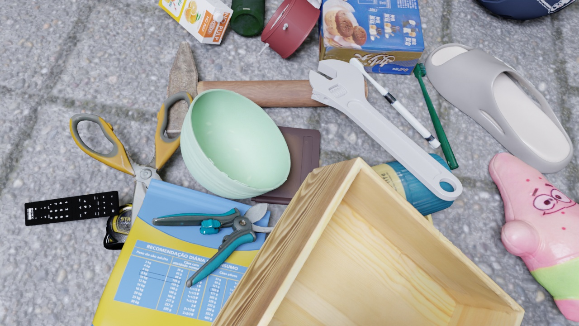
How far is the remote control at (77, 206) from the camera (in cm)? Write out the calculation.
Edges: (25, 214), (118, 202)
True size across the view ≈ 11.8 cm
Size in the image = √((118 - 25)² + (214 - 202)²) = 94 px
Focal length ≈ 420 px
Depth = focal length · true size / size in the image = 420 · 11.8 / 94 = 52.7 cm
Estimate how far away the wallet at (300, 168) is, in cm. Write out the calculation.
Edges: (305, 128), (277, 204)
True size across the view ≈ 11.5 cm
Size in the image = √((305 - 277)² + (204 - 128)²) = 81 px
Depth = focal length · true size / size in the image = 420 · 11.5 / 81 = 59.6 cm
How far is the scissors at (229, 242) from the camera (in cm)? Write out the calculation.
Edges: (152, 221), (272, 229)
True size across the view ≈ 13.3 cm
Size in the image = √((272 - 152)² + (229 - 221)²) = 120 px
Depth = focal length · true size / size in the image = 420 · 13.3 / 120 = 46.5 cm
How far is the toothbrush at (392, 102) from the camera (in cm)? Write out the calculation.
Edges: (350, 58), (438, 147)
True size across the view ≈ 18.9 cm
Size in the image = √((438 - 350)² + (147 - 58)²) = 125 px
Depth = focal length · true size / size in the image = 420 · 18.9 / 125 = 63.5 cm
